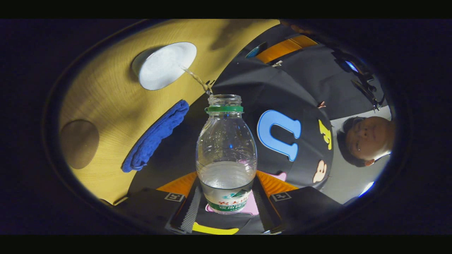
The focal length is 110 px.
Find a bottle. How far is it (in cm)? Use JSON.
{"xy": [226, 154], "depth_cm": 10.0}
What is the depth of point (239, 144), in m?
0.102
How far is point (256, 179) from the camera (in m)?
0.119
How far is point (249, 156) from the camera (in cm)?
10.5
